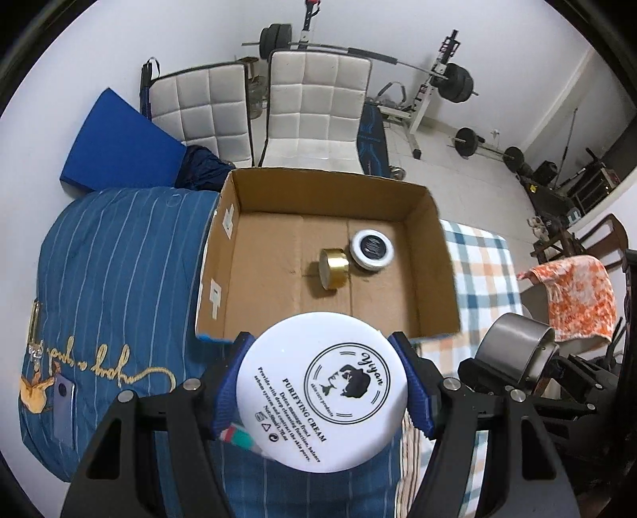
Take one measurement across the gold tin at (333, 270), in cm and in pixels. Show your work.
Real size ≈ 6.1 cm
Opposite edges: (333, 248), (333, 290)
Size in the image = 290 − 248 = 42 px
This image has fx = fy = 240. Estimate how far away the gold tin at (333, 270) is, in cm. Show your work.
Depth = focal length × real size / size in the image = 240 × 6.1 / 42 = 34.9 cm
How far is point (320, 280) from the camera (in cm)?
39.0
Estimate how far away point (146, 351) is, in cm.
30.2
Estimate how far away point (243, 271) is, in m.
0.376
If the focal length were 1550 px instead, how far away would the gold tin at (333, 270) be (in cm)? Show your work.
Depth = focal length × real size / size in the image = 1550 × 6.1 / 42 = 225.1 cm
